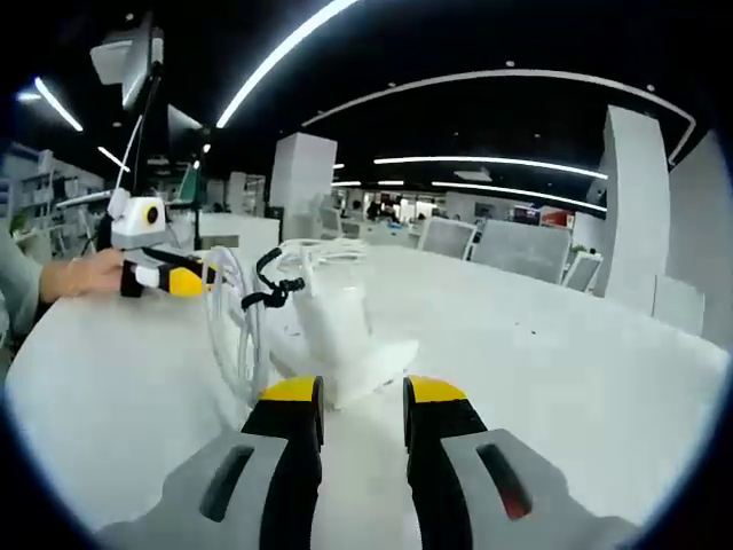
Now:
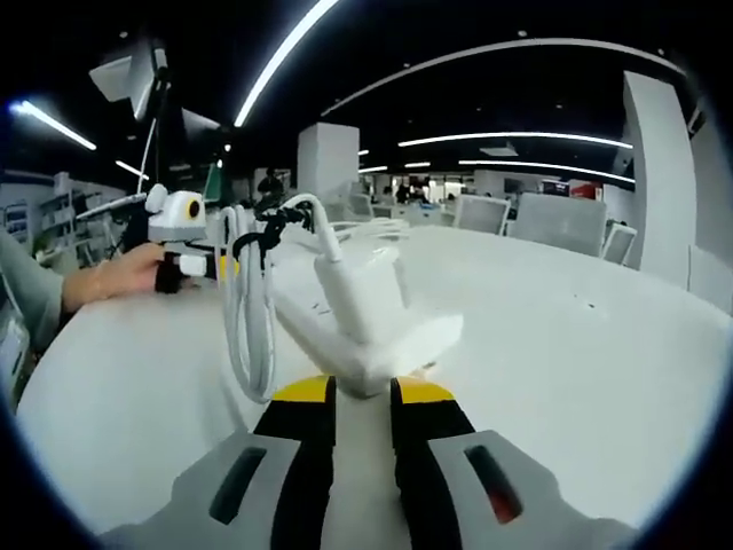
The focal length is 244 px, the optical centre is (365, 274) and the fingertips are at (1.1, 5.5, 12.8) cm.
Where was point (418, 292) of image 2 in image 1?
[380, 317]
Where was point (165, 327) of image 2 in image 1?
[133, 330]
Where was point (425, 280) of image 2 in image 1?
[386, 302]
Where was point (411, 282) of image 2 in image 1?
[373, 307]
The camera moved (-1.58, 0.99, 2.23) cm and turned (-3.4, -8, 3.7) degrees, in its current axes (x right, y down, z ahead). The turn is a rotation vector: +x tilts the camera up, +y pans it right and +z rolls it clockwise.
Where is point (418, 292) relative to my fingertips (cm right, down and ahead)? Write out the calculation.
Match in image 1: (380, 317)
Lens distortion: small
With the camera's turn undone = (380, 317) rotated by (3.4, 8, -3.7) degrees = (417, 301)
Shift in y = 301 - 292 = 9 px, too small to triangulate
Estimated depth ≈ 26.7 cm
Right of the camera ≈ 6.0 cm
Down from the camera ≈ 2.0 cm
Offset = (right, down, depth) - fingertips = (6.0, 2.0, 26.7) - (1.1, 5.5, 12.8) = (4.9, -3.5, 13.9) cm
Would closing now pinch that exact spot? no
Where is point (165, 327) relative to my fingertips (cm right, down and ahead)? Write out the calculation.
Match in image 1: (133, 330)
Lens distortion: too large to triangulate
Estimated depth ≈ 16.4 cm
Right of the camera ≈ -18.4 cm
Down from the camera ≈ 4.9 cm
Offset = (right, down, depth) - fingertips = (-18.4, 4.9, 16.4) - (1.1, 5.5, 12.8) = (-19.5, -0.6, 3.6) cm
Would closing now pinch that exact spot? no
